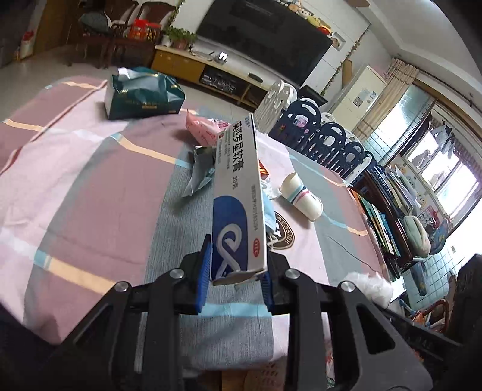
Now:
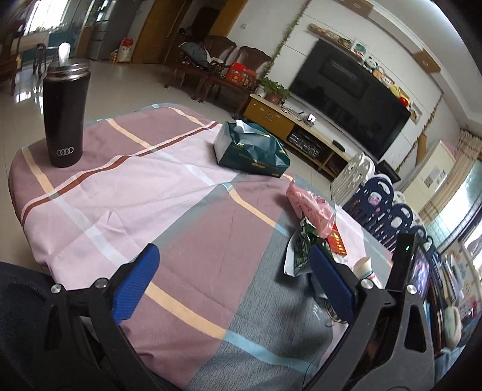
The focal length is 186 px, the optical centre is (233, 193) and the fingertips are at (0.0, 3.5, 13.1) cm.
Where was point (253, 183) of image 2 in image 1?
[146, 126]
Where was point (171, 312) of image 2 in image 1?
[83, 286]
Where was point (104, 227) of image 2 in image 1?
[10, 225]
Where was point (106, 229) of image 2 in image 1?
[13, 226]
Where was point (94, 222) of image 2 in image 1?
[2, 224]
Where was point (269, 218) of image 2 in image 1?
[168, 155]
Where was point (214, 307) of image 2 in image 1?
[123, 267]
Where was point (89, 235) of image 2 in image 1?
[1, 239]
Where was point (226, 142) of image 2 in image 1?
[111, 94]
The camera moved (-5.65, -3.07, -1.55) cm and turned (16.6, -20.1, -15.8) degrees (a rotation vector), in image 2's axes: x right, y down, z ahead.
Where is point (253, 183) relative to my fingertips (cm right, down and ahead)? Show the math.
Same point in image 1: (146, 126)
Lens distortion: too large to triangulate
Estimated depth ≈ 35.8 cm
Right of the camera = (x − centre x) × depth / focal length = (253 − 233) × 35.8 / 186 = 3.8 cm
Down from the camera = (y − centre y) × depth / focal length = (183 − 193) × 35.8 / 186 = -1.9 cm
From the fingertips = (right, down, depth) − fingertips = (3.8, -1.9, 35.8) − (0.0, 3.5, 13.1) = (3.8, -5.4, 22.7) cm
Between the fingers? no
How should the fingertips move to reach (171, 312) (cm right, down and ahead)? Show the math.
Same point in image 1: (83, 286)
Lens distortion: too large to triangulate
Estimated depth ≈ 14.6 cm
Right of the camera ≈ -6.0 cm
Down from the camera ≈ 11.7 cm
From the fingertips = (right, down, depth) − fingertips = (-6.0, 11.7, 14.6) − (0.0, 3.5, 13.1) = (-6.0, 8.2, 1.5) cm
Between the fingers? no
